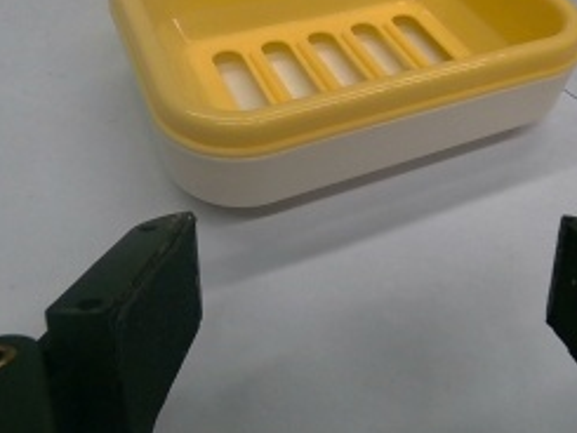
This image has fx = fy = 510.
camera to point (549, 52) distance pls That's 5.4 inches.
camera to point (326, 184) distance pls That's 5.5 inches.
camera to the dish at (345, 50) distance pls That's 7.1 inches.
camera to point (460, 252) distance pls That's 5.4 inches.
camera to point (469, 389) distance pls That's 4.6 inches.
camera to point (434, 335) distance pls That's 4.9 inches.
